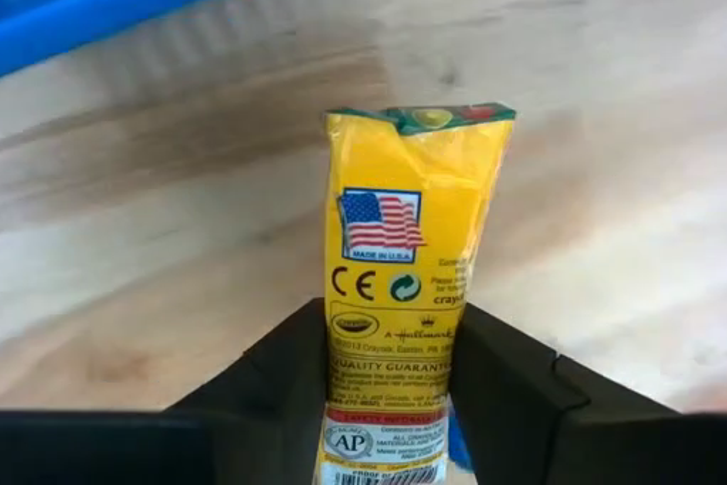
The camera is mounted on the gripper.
Q1. Where along the depth axis is the yellow packet, counting from the camera in cm? Write numbers in words.
A1. Seven centimetres.

Q2. Is the small printed flag's width under 3 centimetres? Write 1 for yes and 0 for no.
A2. 1

